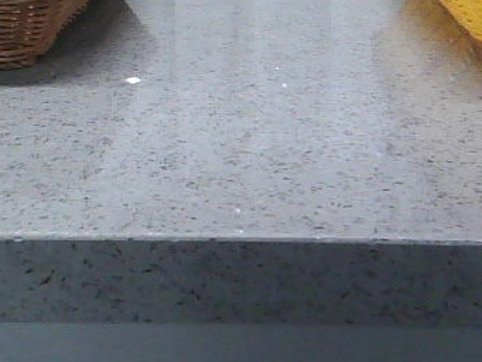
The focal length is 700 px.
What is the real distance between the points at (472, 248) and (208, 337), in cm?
11.5
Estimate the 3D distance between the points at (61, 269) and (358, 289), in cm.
11.0
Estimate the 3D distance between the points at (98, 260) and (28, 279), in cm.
2.8
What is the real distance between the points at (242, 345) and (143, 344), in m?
0.04
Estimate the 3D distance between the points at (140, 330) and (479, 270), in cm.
13.9
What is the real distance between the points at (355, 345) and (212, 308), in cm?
7.0
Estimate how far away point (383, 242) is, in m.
0.25
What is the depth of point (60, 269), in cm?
25.7
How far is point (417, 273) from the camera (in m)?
0.26
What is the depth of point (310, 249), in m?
0.25
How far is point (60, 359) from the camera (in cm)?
29.8
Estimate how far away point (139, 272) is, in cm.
25.7
